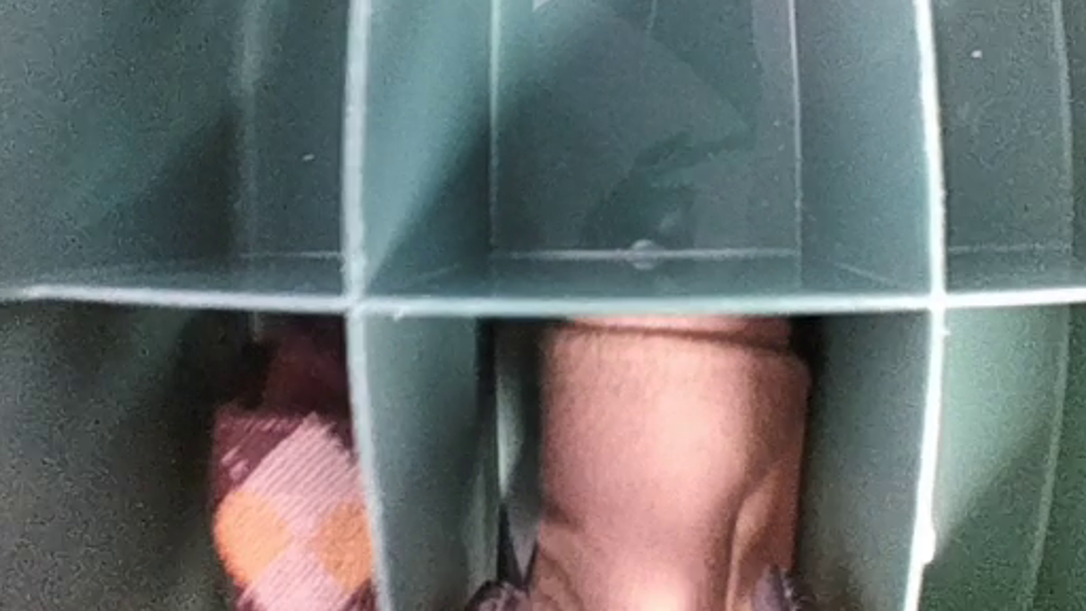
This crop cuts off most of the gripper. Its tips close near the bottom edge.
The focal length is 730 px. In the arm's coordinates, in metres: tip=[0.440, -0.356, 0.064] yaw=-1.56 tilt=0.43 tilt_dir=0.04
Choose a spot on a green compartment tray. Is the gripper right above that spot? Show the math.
Green compartment tray: pixel (158, 30)
Going straight down, the gripper lands at: (642, 607)
Gap right in the image ≈ -0.083 m
Gap up in the image ≈ 0.090 m
Image right, in the arm's axes = (cos(yaw), sin(yaw)) = (cos(-1.56), sin(-1.56)) = (0.011, -1.000)
Image up, in the arm's axes = (-sin(yaw), cos(yaw)) = (1.000, 0.011)
Move = gap right × image right + gap up × image up = -0.083 × (0.011, -1.000) + 0.090 × (1.000, 0.011) = (0.089, 0.084) m
Target = tip + move = (0.440, -0.356) + (0.089, 0.084) = (0.529, -0.272) m
Length of the move = √(0.089² + 0.084²) = 0.122 m
Lined up (within 0.02 m)? 0.122 ≥ 0.02, so no
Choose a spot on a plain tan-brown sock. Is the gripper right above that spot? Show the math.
Plain tan-brown sock: pixel (664, 435)
Going straight down, the gripper lands at: (642, 607)
Gap right in the image ≈ 0.003 m
Gap up in the image ≈ 0.026 m
Image right, in the arm's axes = (cos(yaw), sin(yaw)) = (cos(-1.56), sin(-1.56)) = (0.011, -1.000)
Image up, in the arm's axes = (-sin(yaw), cos(yaw)) = (1.000, 0.011)
Move = gap right × image right + gap up × image up = 0.003 × (0.011, -1.000) + 0.026 × (1.000, 0.011) = (0.026, -0.003) m
Target = tip + move = (0.440, -0.356) + (0.026, -0.003) = (0.466, -0.359) m
Length of the move = √(0.026² + (-0.003)²) = 0.026 m
Lined up (within 0.02 m)? 0.026 ≥ 0.02, so no
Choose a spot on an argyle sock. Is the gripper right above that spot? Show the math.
Argyle sock: pixel (293, 542)
Going straight down, the gripper lands at: (642, 607)
Gap right in the image ≈ -0.050 m
Gap up in the image ≈ 0.010 m
Image right, in the arm's axes = (cos(yaw), sin(yaw)) = (cos(-1.56), sin(-1.56)) = (0.011, -1.000)
Image up, in the arm's axes = (-sin(yaw), cos(yaw)) = (1.000, 0.011)
Move = gap right × image right + gap up × image up = -0.050 × (0.011, -1.000) + 0.010 × (1.000, 0.011) = (0.009, 0.050) m
Target = tip + move = (0.440, -0.356) + (0.009, 0.050) = (0.449, -0.306) m
Length of the move = √(0.009² + 0.050²) = 0.051 m
Lined up (within 0.02 m)? 0.051 ≥ 0.02, so no
